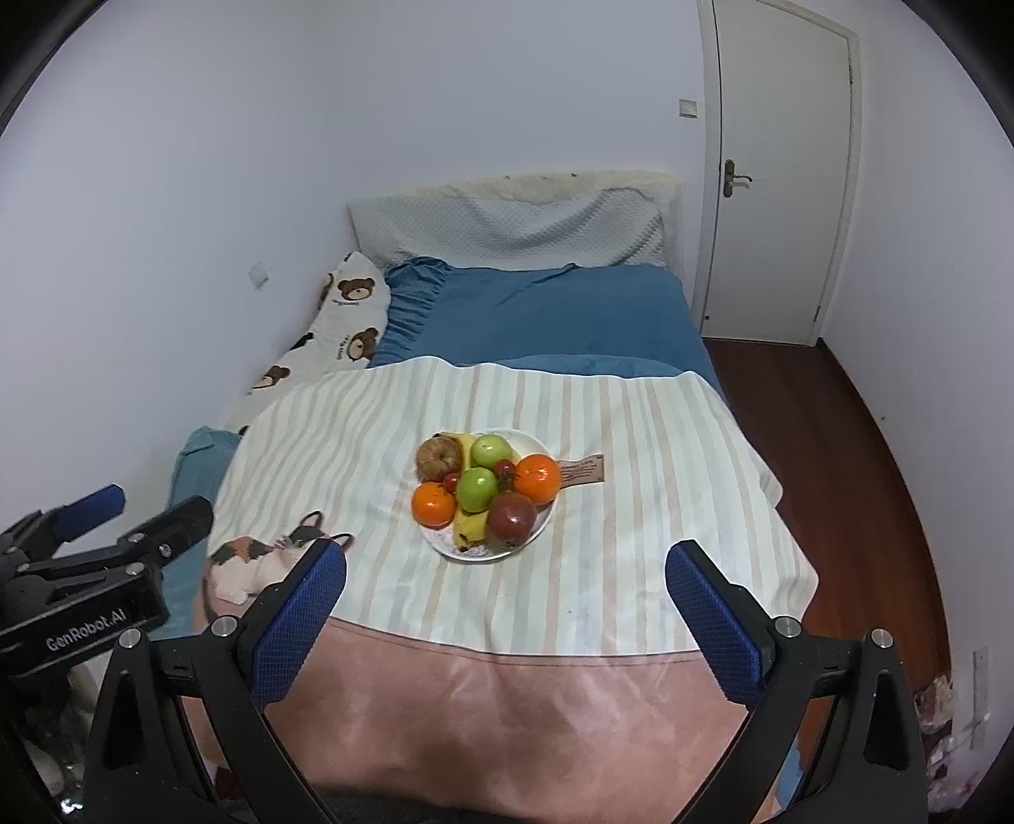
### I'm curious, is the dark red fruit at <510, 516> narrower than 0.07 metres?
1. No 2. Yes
2

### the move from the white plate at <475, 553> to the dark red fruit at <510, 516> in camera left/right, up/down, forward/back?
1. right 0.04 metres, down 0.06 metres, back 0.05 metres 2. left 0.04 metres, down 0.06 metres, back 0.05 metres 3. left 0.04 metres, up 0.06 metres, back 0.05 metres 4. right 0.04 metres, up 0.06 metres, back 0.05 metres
4

